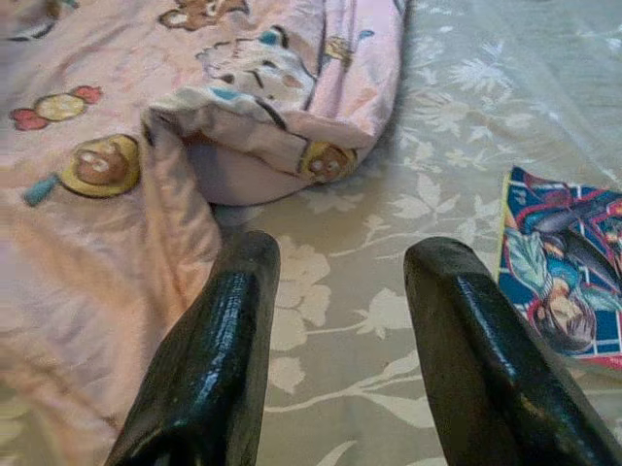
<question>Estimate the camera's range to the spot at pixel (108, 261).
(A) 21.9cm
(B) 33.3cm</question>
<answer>(B)</answer>
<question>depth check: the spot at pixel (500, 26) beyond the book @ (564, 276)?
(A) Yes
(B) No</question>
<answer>(A)</answer>
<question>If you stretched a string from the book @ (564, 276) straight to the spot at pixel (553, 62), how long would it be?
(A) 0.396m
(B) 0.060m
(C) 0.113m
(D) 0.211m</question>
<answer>(A)</answer>
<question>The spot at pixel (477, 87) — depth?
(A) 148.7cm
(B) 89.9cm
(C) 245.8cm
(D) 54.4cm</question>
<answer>(D)</answer>
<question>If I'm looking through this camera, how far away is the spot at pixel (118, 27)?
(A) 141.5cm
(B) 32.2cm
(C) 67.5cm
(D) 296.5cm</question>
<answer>(C)</answer>
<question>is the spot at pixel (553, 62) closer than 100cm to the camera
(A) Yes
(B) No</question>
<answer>(A)</answer>
